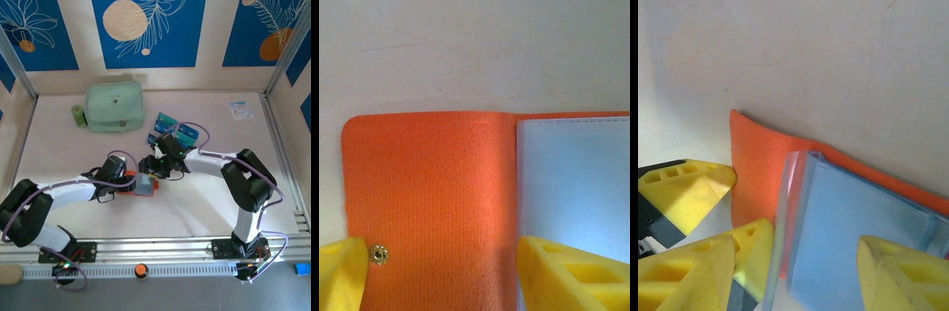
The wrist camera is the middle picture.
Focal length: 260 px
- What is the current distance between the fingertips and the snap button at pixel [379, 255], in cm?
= 2.3
